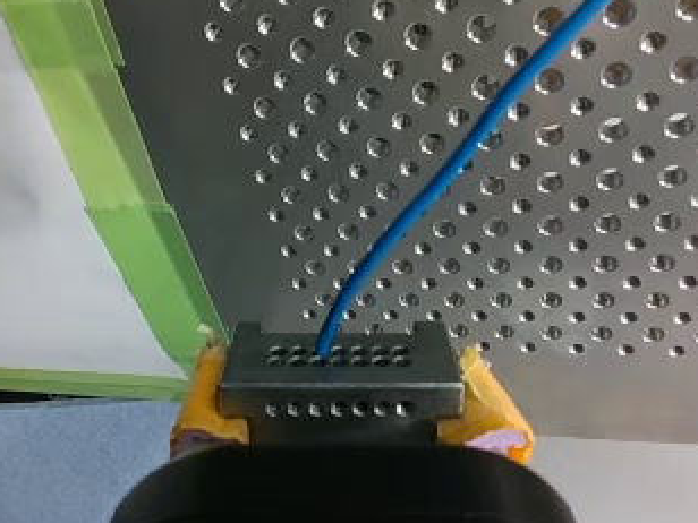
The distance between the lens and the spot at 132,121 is 28cm.
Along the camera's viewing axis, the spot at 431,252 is 29cm out.
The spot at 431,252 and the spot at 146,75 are 14cm apart.
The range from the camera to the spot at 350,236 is 30cm.
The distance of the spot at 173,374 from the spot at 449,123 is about 24cm.
